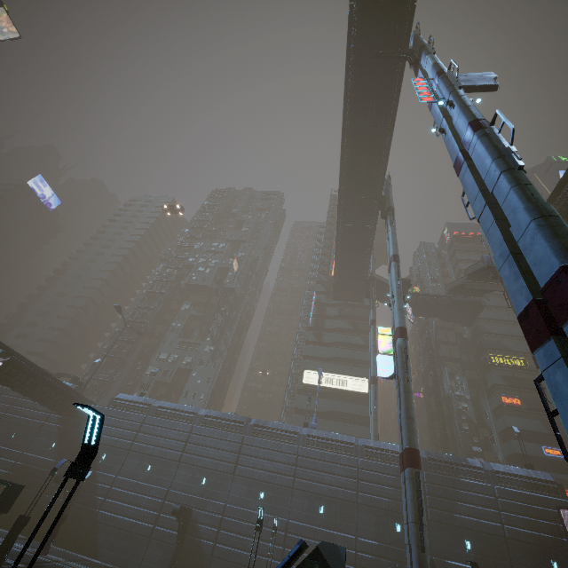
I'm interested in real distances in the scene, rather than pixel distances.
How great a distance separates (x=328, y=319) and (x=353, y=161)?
97.2ft

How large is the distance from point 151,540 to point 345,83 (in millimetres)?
48861

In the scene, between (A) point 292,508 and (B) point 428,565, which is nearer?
(B) point 428,565

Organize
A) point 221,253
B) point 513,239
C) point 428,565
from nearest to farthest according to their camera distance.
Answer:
point 513,239, point 428,565, point 221,253

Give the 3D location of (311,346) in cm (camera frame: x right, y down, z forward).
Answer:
(480, 1110, 5038)

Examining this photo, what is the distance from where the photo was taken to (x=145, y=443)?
102 ft

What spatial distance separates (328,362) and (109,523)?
34.4 metres

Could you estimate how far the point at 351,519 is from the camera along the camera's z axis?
25.3m

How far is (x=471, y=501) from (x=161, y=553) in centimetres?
2776

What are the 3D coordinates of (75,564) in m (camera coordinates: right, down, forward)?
(-15.97, 21.56, 21.80)

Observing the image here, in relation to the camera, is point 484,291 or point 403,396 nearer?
point 403,396

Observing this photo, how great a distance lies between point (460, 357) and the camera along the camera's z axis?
46156 millimetres

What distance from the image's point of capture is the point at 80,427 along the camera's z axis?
108 ft

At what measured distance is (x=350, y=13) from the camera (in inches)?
1056

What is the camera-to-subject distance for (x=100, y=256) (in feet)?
257

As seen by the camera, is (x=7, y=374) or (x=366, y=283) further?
(x=366, y=283)

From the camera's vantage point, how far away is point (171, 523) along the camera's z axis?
26125 mm

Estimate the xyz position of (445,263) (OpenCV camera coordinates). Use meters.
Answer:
(35.52, -4.60, 62.62)

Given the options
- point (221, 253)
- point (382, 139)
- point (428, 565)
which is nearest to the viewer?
point (428, 565)

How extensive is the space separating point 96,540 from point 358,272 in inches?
1814

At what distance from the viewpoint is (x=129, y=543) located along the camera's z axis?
1007 inches

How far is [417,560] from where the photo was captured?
14.2m

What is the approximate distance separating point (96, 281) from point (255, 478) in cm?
6473
